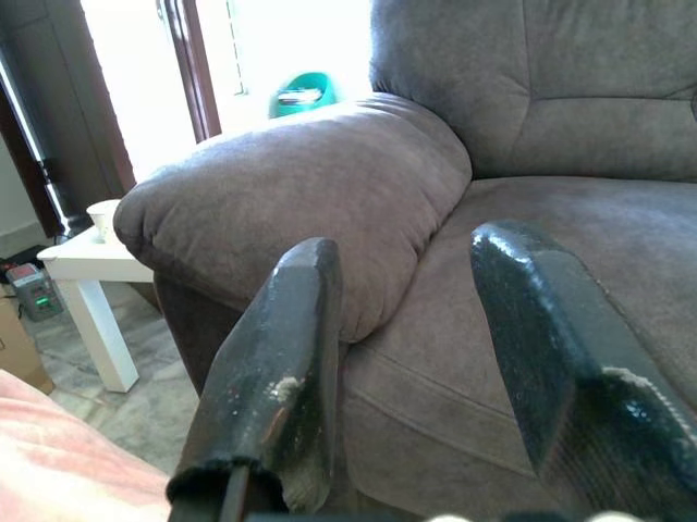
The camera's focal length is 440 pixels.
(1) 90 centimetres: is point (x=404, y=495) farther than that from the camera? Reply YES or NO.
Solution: NO
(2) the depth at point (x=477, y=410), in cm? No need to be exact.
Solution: 35
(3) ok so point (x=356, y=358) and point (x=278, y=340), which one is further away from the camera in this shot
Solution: point (x=356, y=358)
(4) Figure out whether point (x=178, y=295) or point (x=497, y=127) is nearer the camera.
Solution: point (x=178, y=295)
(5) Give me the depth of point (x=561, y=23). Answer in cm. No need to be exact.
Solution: 69
